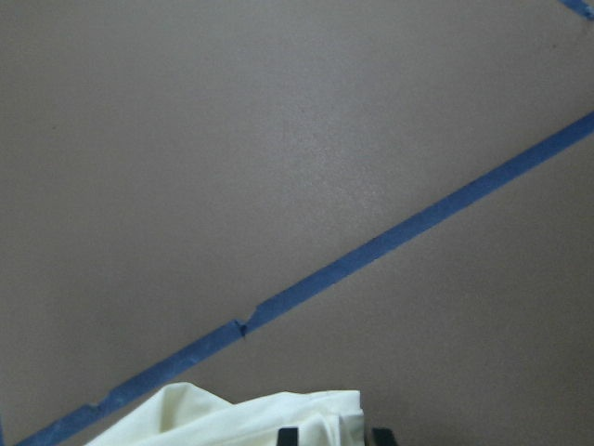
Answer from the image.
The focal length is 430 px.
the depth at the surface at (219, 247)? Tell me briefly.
About 22.8 cm.

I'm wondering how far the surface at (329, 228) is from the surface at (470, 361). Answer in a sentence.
I get 9.0 cm.

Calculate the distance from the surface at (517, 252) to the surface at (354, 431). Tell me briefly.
approx 11.2 cm

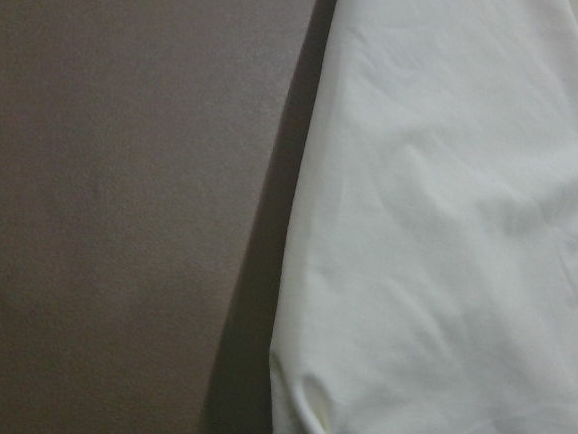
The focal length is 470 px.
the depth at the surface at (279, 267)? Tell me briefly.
About 17.1 cm.

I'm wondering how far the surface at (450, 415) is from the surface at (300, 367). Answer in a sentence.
I get 8.7 cm.

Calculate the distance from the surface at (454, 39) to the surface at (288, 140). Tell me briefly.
approx 12.0 cm

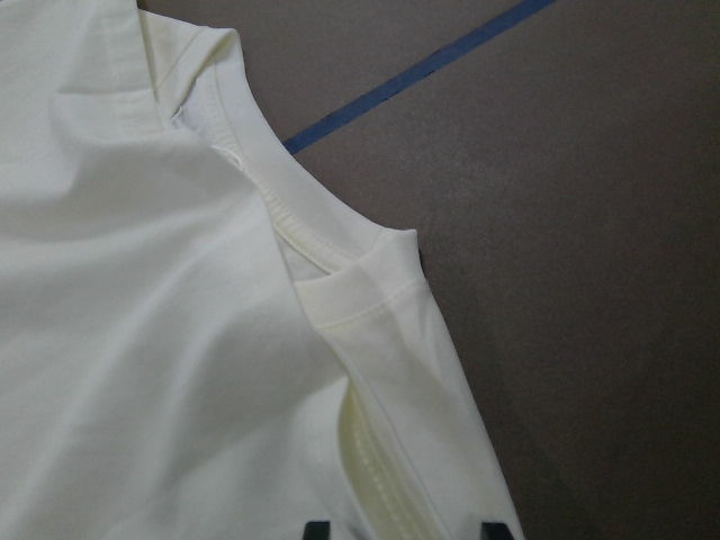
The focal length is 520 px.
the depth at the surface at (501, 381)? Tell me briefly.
About 17.6 cm.

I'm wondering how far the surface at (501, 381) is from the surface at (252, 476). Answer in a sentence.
I get 9.0 cm.

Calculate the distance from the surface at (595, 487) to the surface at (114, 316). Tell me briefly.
approx 19.0 cm

